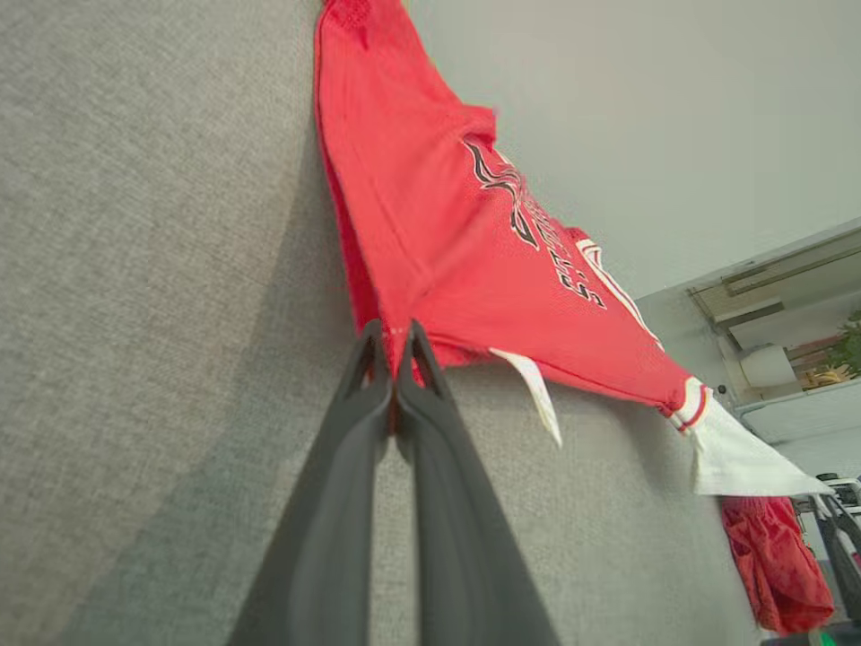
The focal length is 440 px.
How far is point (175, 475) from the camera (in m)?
0.100
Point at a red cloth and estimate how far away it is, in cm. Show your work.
Location: (790, 595)
Edge pixels: (740, 573), (807, 548)
Size in pixels = √((807 − 740)² + (573 − 548)²) = 72 px
Actual size ≈ 6.6 cm
Distance = focal length × actual size / size in pixels = 440 × 6.6 / 72 = 40.3 cm
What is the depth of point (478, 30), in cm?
52.6
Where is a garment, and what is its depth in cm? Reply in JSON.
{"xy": [467, 263], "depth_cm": 21.6}
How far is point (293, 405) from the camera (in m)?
0.126
